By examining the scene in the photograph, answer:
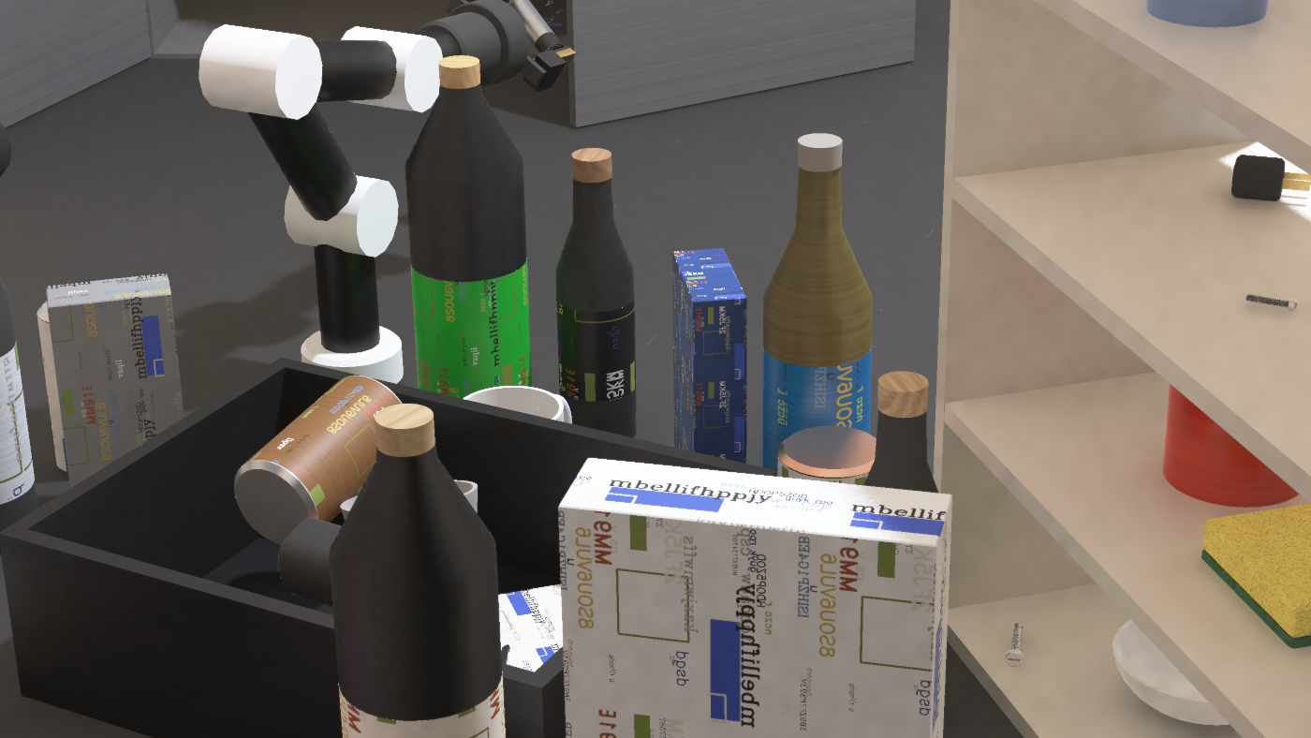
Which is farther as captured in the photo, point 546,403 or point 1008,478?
point 546,403

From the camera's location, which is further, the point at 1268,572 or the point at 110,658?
the point at 110,658

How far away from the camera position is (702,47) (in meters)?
2.657

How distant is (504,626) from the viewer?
5.407 ft

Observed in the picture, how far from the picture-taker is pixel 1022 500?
1509 millimetres

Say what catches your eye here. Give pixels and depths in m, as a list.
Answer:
- box (709,355): 1.766 m
- bottle (467,243): 1.828 m

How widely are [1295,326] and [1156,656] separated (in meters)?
0.337

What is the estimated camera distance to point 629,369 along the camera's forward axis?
1923 millimetres

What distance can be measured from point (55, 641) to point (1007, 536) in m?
0.627

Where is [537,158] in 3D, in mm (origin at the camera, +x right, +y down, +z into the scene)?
(-120, -215, 2537)

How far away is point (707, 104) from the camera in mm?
2686

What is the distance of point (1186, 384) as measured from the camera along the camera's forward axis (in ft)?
4.203

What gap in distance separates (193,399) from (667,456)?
0.535m

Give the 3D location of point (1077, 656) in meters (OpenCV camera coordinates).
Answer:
(0.275, 0.187, 1.619)

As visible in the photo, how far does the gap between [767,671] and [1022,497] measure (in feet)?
1.053

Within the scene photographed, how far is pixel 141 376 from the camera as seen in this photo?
70.85 inches

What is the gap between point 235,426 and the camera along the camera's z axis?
5.747ft

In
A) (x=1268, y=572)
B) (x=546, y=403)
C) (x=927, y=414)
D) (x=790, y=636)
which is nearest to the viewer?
(x=790, y=636)
